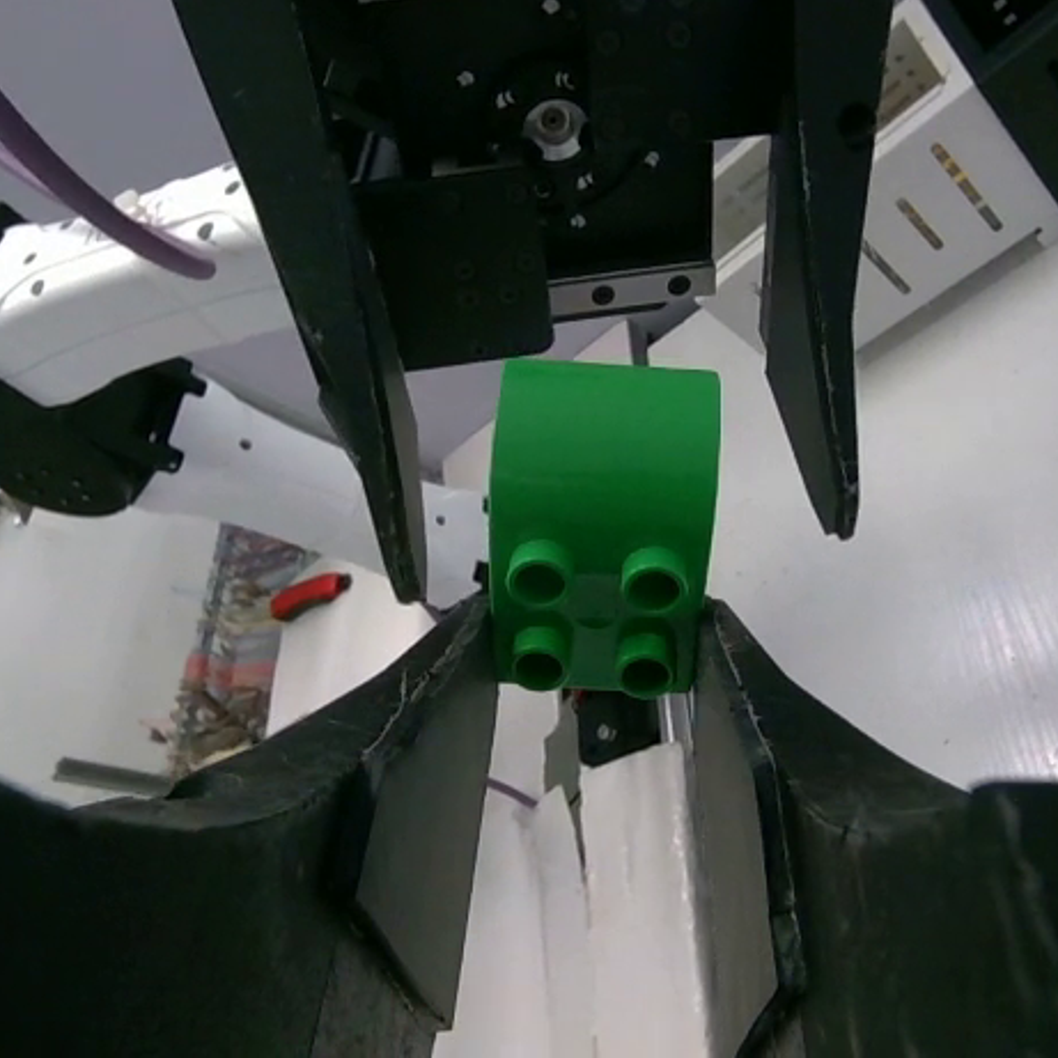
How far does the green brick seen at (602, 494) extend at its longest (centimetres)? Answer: 5.1 centimetres.
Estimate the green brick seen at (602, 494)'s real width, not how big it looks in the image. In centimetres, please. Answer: 3.1 centimetres.
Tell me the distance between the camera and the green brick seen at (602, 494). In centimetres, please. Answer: 12.7 centimetres.
